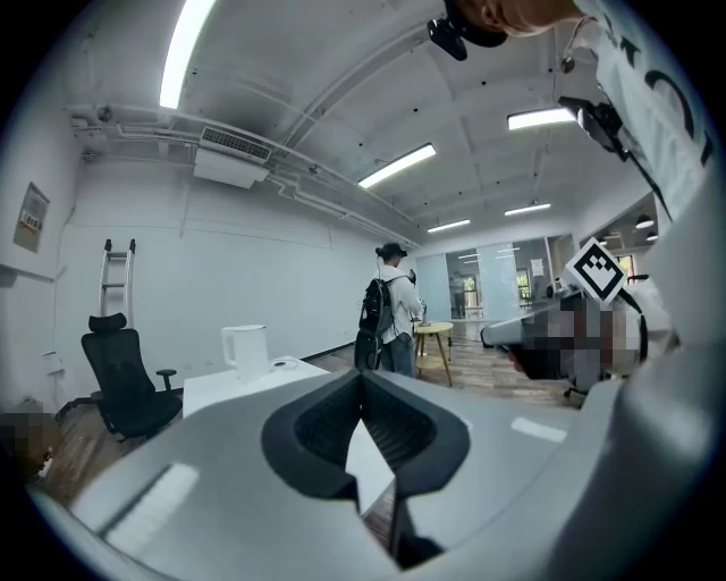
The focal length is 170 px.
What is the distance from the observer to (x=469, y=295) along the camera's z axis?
4.340m

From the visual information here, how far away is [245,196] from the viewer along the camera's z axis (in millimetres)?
2042

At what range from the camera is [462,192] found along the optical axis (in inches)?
139.01

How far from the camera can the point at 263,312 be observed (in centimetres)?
222.0

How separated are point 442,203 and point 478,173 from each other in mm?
1274

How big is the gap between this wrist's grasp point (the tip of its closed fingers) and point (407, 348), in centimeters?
131.1

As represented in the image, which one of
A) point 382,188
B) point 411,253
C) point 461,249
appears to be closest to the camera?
point 382,188

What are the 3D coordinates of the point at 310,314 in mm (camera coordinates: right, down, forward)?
(-826, 411, 2776)

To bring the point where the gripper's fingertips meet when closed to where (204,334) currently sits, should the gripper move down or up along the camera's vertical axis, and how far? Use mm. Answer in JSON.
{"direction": "down", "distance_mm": 479}

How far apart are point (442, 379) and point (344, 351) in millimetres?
1872

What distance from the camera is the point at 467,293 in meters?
4.359

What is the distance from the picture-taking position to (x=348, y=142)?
2.126 m

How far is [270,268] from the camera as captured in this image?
2330 mm

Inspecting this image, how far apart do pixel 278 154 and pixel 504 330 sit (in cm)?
292.6

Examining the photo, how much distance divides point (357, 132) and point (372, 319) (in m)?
2.576

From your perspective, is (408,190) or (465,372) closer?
(465,372)

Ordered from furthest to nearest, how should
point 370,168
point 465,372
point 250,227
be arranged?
point 370,168 → point 250,227 → point 465,372

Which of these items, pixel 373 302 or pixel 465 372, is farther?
pixel 465 372

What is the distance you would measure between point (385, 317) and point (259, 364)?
905 millimetres

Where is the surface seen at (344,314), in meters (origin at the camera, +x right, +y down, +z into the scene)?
(-0.306, 0.483, 3.321)

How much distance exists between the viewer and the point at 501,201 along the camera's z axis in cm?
358.0

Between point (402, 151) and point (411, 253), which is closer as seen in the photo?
point (402, 151)

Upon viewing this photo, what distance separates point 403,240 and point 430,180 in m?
1.744

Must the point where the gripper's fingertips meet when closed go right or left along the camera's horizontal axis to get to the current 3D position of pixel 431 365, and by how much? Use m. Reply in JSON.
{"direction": "right", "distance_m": 0.731}

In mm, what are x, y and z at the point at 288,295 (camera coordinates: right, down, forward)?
(-1092, 82, 2521)

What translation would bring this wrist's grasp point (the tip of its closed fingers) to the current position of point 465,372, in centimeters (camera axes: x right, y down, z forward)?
(126.1, 93.9, 164.3)

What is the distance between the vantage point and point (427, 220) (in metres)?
4.930
